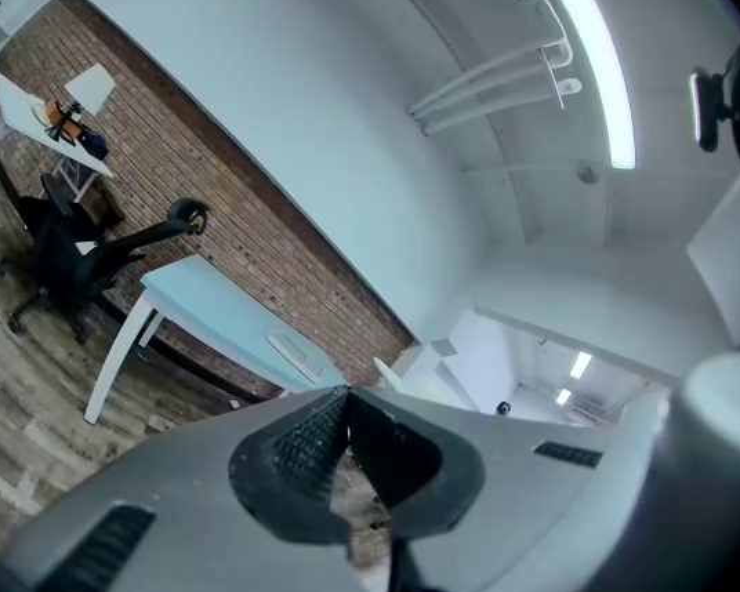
The z-distance from the camera to the spot at pixel (402, 106) is 1.5m.
The distance of the spot at pixel (402, 106) from the spot at pixel (481, 171) is about 1.1m.
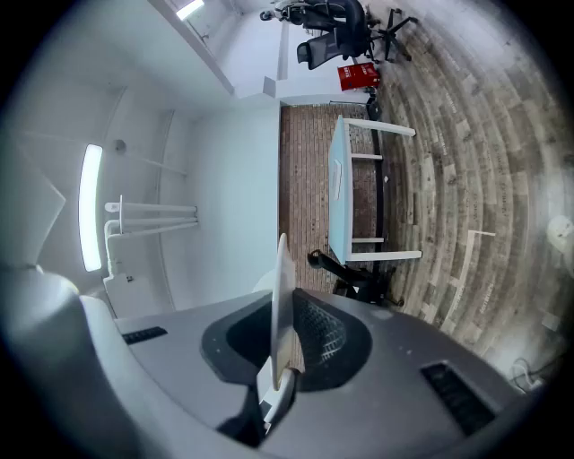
The z-distance from the camera to the spot at pixel (224, 183) is 1.9m.
The distance of the spot at pixel (326, 179) from the spot at pixel (238, 106) is about 1.9m.
